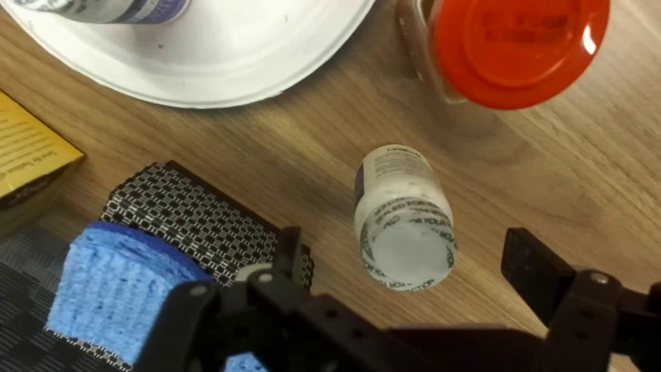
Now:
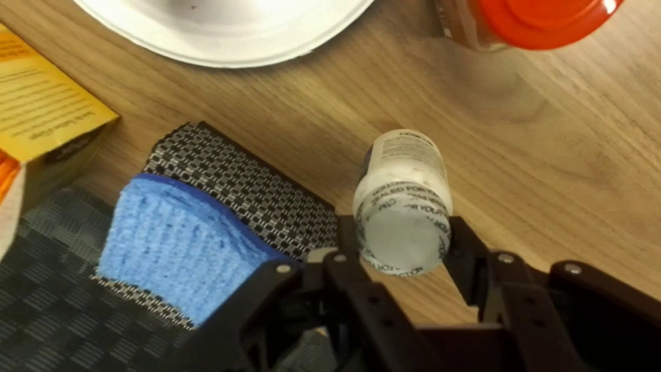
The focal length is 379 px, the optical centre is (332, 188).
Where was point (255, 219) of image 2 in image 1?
[219, 269]
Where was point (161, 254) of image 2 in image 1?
[115, 309]
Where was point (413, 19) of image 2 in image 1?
[387, 60]
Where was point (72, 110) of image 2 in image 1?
[31, 150]
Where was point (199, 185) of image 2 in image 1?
[160, 233]
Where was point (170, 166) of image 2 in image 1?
[128, 214]
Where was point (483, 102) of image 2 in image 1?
[461, 143]
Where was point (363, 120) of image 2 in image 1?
[338, 160]
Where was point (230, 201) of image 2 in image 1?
[193, 250]
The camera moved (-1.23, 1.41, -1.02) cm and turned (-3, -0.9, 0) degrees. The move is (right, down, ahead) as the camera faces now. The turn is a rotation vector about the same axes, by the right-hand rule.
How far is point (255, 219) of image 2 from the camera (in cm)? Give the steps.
Match in image 1: (219, 269)
Lens distortion: small
With the camera's turn undone = (219, 269) rotated by (3, 0.9, 0) degrees = (227, 248)
Parallax in y = 248 - 219 = 29 px
Pixels from centre = 248 - 188 = 60 px
Depth = (focal length * move down - pixels from centre * move ahead) / parallax = (379 * 1.41 - 60 * (-1.02)) / 29 = (534.39 - (-61.2)) / 29 = 595.59 / 29 = 20.5 cm
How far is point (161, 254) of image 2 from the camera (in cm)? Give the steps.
Match in image 1: (115, 309)
Lens distortion: small
With the camera's turn undone = (115, 309) rotated by (3, 0.9, 0) degrees = (126, 287)
Parallax in x = 126 - 161 = -35 px
Pixels from centre = 126 - 332 = -206 px
Depth = (focal length * move right - pixels from centre * move ahead) / parallax = (379 * (-1.23) - (-206) * (-1.02)) / (-35) = (-466.17 - 210.12) / (-35) = -676.29 / (-35) = 19.3 cm
